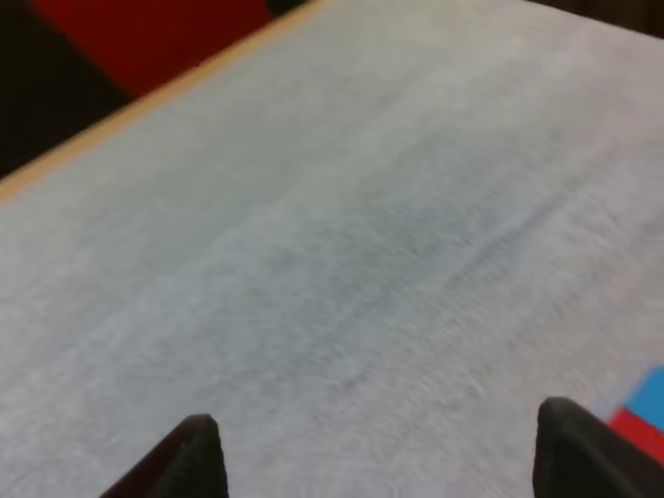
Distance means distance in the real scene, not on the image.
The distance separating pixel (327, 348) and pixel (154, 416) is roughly 13.2 centimeters.
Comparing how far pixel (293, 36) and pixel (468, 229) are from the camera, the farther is pixel (293, 36).
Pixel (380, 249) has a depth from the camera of 52.6 centimeters.
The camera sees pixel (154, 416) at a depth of 45.1 centimeters.
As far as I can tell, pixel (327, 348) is 46.9 centimeters from the camera.
